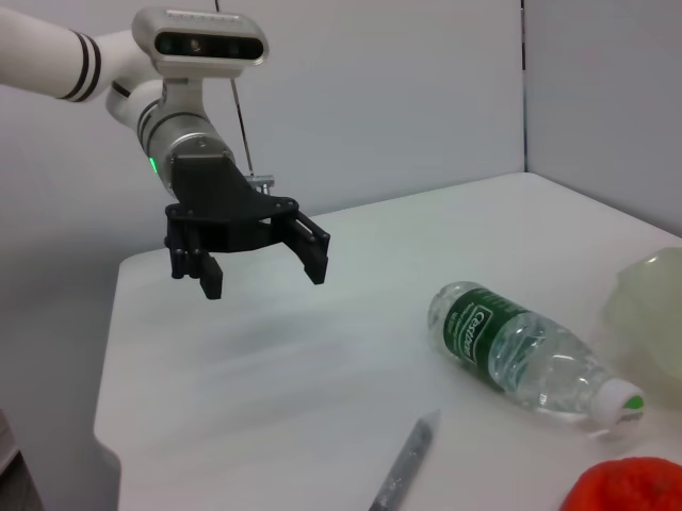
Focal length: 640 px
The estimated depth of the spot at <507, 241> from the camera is 749mm.
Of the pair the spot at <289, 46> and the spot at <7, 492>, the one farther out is the spot at <7, 492>.
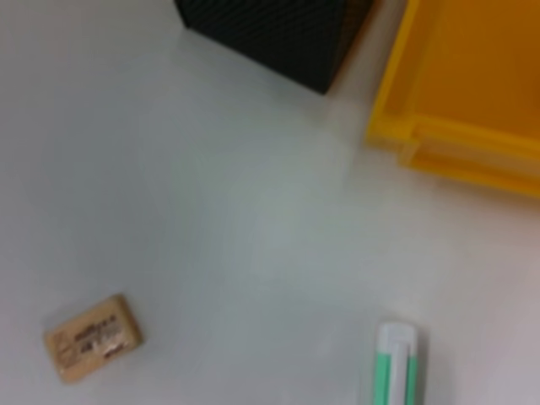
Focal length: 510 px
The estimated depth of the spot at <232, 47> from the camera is 225mm.
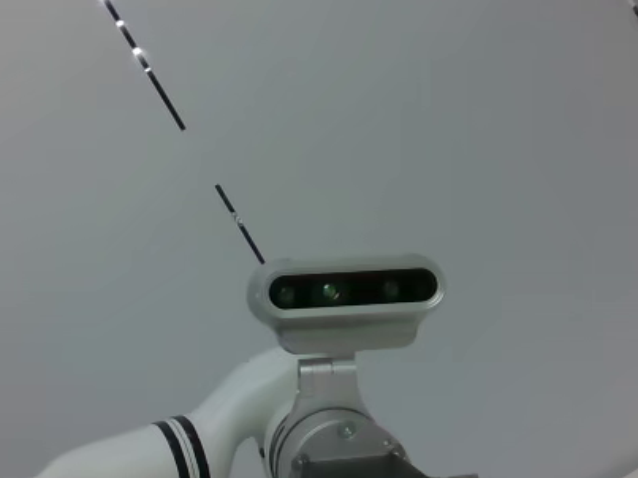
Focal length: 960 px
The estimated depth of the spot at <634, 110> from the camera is 869mm.
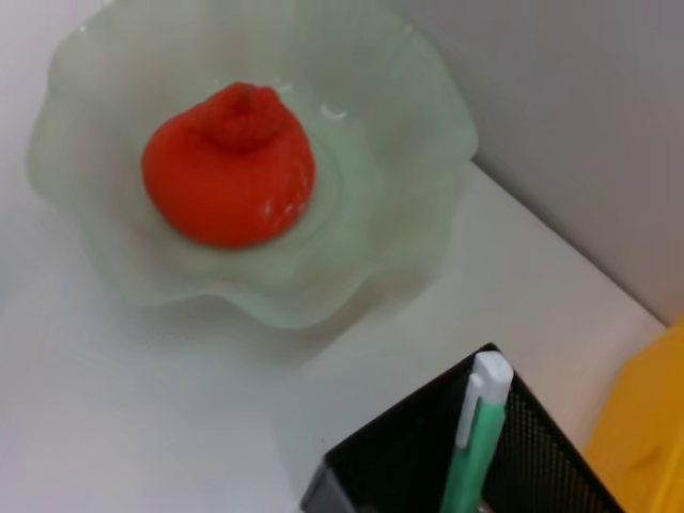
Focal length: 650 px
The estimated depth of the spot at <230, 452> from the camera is 302mm.
